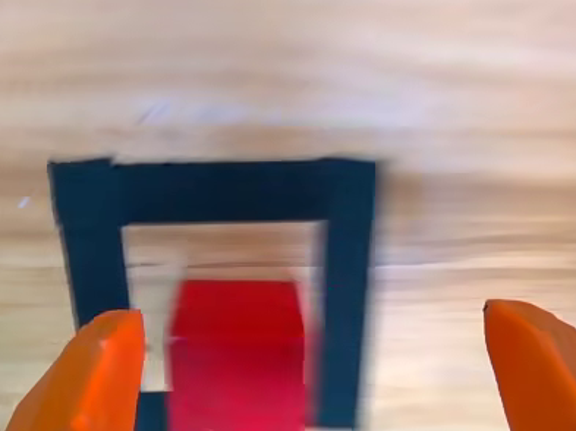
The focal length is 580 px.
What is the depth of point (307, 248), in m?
0.189
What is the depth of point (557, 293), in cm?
20.0
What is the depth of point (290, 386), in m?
0.163
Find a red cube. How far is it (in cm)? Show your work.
Location: (239, 364)
Endpoints: (169, 366), (304, 366)
Span in the image = 304 − 169 = 135 px
Real span ≈ 3.7 cm
Distance = focal length × real span ÷ span in the image = 580 × 3.7 ÷ 135 = 15.9 cm
